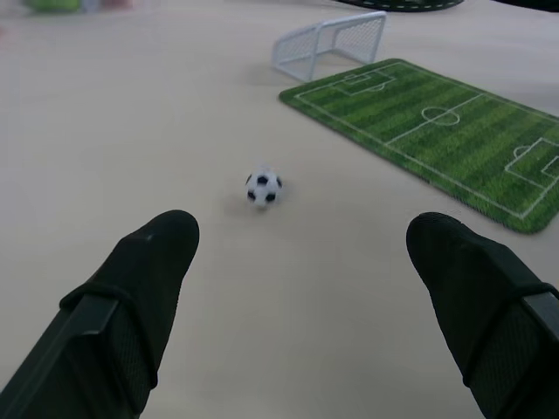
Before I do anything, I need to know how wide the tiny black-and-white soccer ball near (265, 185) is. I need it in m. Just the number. 0.021
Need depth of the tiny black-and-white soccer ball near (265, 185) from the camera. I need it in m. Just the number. 0.195
